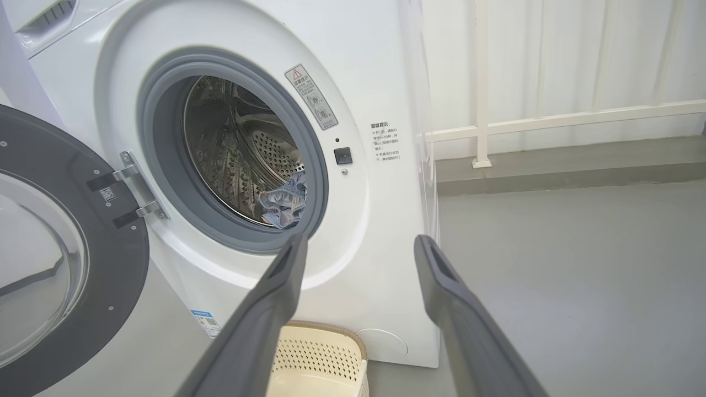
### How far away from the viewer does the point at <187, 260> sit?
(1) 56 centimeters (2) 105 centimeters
1

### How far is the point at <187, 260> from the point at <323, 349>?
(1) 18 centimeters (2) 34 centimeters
2

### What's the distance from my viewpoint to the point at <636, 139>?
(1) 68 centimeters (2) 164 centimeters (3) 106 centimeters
3

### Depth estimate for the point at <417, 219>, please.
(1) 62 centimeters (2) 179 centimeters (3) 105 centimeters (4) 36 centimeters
4

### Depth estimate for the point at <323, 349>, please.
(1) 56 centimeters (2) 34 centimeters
1

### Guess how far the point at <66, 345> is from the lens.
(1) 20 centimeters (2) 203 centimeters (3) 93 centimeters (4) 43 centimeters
4

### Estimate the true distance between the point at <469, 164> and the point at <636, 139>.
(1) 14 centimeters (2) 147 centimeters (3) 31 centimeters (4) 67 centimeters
4

